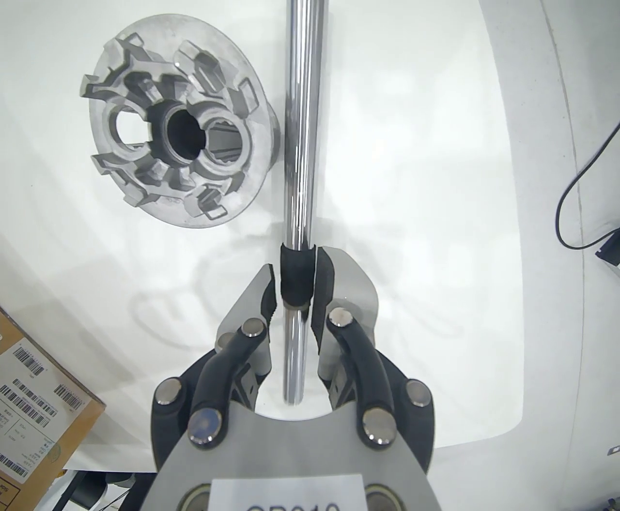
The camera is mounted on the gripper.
The point at (362, 389) appears at a camera distance of 65 mm.
The distance between the lens and the point at (442, 435) is 224 mm.
In this image, the depth of the point at (390, 112) is roughly 109 mm.
From the viewpoint of this photo, the point at (345, 129) is 114 mm away.
